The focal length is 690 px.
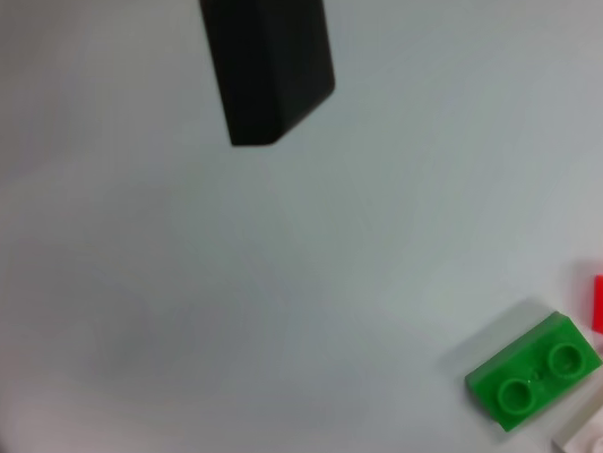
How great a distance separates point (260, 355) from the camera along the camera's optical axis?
0.192 m

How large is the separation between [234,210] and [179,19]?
0.055 meters

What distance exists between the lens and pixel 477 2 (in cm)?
18.6

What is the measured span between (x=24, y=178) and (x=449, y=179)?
11.8cm

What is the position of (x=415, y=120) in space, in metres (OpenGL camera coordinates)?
(0.031, 0.029, -0.188)

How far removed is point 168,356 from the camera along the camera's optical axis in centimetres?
19.3

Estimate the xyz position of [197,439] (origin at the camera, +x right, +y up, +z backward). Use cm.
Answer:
(-2.9, -5.9, -19.4)

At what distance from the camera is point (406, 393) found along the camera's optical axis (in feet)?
0.623

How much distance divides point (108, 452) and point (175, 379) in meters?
0.028

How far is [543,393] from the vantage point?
0.587 feet

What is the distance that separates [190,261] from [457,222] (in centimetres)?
7.4

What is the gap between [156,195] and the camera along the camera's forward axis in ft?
0.632

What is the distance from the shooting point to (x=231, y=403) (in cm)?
19.3

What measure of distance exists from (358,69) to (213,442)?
0.111m

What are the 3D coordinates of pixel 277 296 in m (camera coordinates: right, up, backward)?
(-0.007, -0.019, -0.191)

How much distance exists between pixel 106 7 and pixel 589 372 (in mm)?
161

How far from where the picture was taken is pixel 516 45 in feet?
0.611

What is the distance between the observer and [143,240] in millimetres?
193
